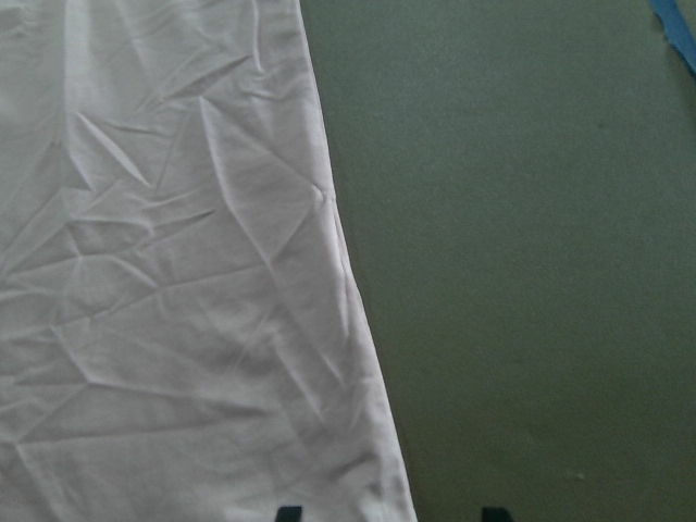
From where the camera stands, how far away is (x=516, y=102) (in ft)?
0.665

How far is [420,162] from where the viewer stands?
7.81 inches

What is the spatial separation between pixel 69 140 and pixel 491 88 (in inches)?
7.17

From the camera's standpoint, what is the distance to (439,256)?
18.5 cm

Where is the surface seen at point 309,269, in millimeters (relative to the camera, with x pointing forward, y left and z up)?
(188, 15, -4)

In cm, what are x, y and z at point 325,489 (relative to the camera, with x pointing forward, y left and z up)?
(16.3, 0.8, -7.5)

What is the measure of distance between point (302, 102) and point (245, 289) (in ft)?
0.276

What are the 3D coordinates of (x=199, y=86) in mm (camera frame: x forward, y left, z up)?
(222, 66, 76)

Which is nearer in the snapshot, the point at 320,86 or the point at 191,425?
the point at 191,425

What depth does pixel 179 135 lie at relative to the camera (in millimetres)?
215

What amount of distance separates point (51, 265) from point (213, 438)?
0.097 metres

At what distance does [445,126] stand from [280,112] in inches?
2.73

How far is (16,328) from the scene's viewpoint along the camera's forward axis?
0.193 meters

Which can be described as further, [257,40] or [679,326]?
[257,40]

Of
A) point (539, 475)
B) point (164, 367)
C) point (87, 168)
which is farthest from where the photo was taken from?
point (87, 168)

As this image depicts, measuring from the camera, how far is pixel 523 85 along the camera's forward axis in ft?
0.672

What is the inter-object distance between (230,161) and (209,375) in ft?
0.285

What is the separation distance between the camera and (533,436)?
0.529ft

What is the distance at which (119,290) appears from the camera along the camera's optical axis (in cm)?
19.4

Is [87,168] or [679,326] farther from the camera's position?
[87,168]

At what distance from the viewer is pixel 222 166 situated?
8.15 inches

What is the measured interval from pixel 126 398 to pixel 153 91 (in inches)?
5.21

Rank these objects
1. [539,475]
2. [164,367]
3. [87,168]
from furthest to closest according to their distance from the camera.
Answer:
1. [87,168]
2. [164,367]
3. [539,475]
